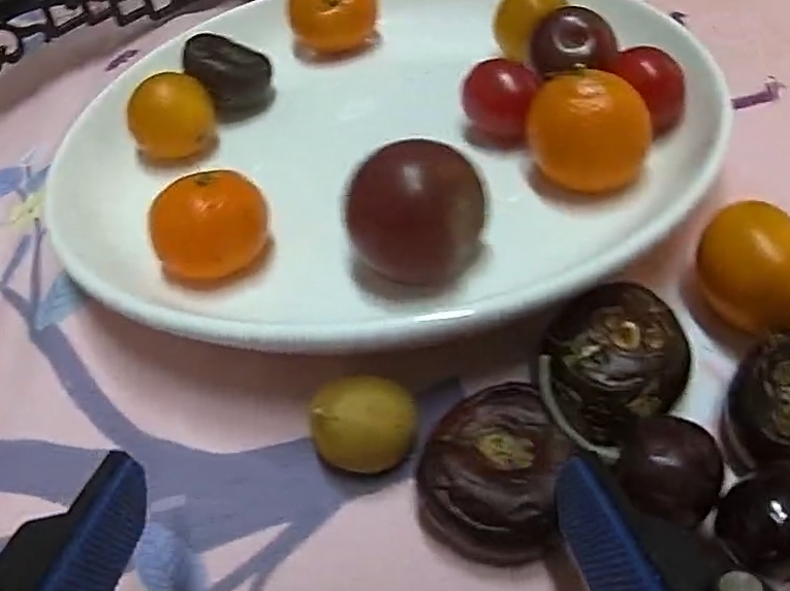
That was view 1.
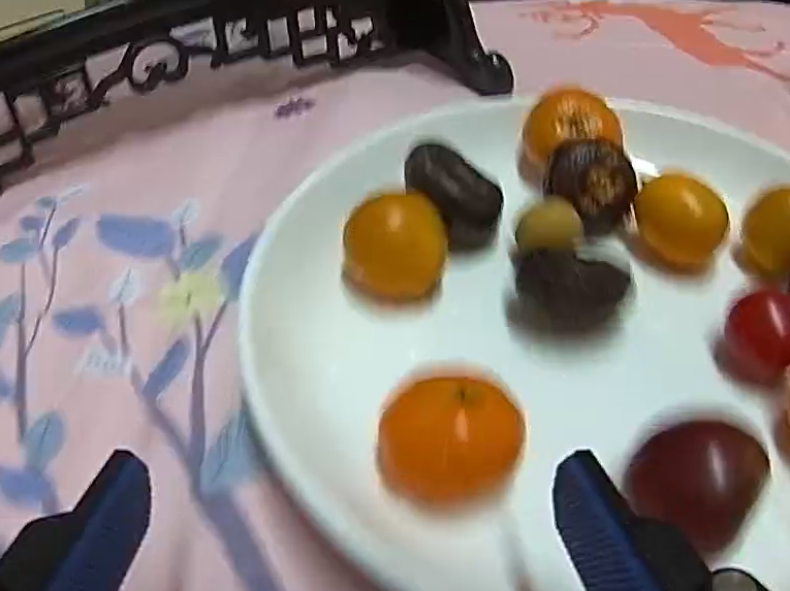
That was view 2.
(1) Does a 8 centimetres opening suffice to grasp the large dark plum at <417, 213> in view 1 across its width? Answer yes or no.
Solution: Yes
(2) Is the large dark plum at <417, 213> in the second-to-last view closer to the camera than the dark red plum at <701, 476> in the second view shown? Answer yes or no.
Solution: No
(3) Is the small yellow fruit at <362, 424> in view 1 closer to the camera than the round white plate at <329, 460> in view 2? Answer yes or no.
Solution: Yes
